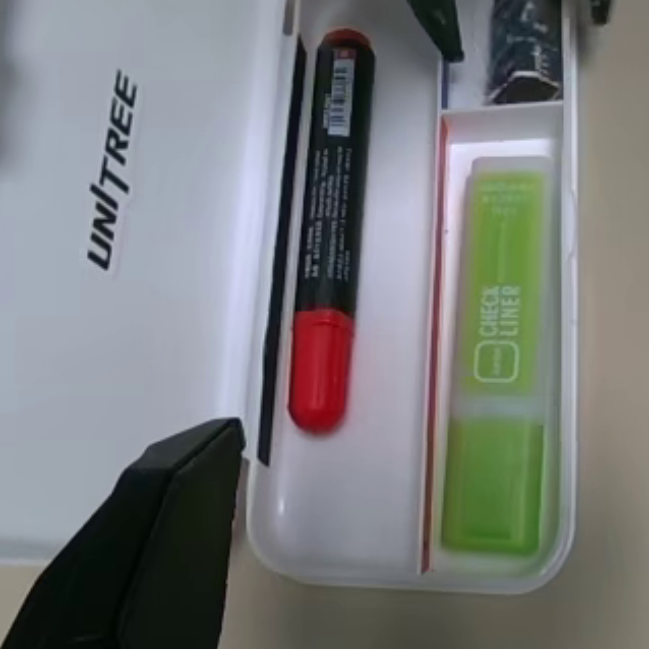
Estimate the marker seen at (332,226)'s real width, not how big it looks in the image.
Roughly 17 millimetres.

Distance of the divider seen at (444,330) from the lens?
Depth: 232 millimetres.

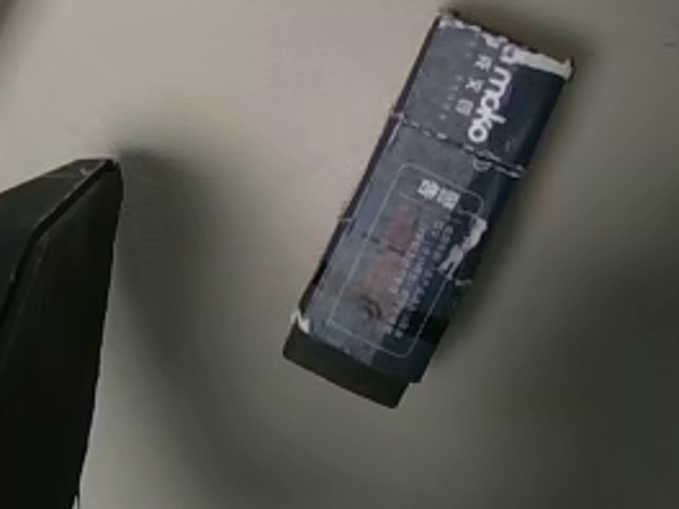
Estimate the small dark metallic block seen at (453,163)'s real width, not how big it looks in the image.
Roughly 16 millimetres.

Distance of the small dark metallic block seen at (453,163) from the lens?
Depth: 110 millimetres.

